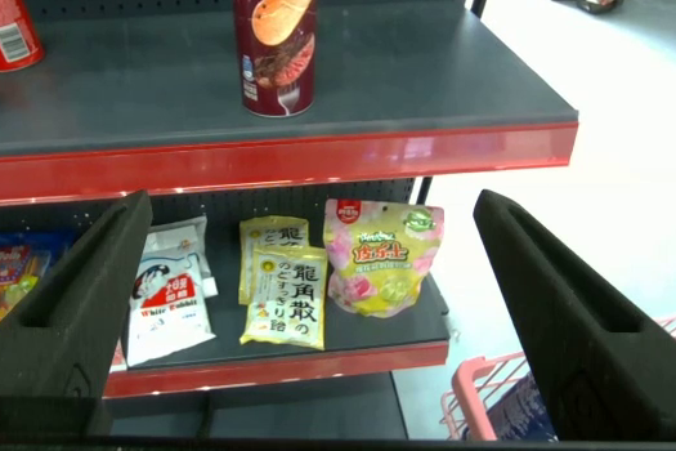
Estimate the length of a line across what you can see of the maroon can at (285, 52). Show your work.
Actual size ≈ 6.2 cm
Edges: (238, 52), (314, 52)
Size in the image = 314 - 238 = 76 px
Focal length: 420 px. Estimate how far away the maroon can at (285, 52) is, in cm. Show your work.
Depth = focal length · actual size / size in the image = 420 · 6.2 / 76 = 34.3 cm
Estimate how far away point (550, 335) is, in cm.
8.6
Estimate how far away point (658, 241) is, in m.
1.501
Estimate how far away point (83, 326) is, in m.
0.080
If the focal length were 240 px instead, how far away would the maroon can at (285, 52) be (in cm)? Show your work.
Depth = focal length · actual size / size in the image = 240 · 6.2 / 76 = 19.6 cm
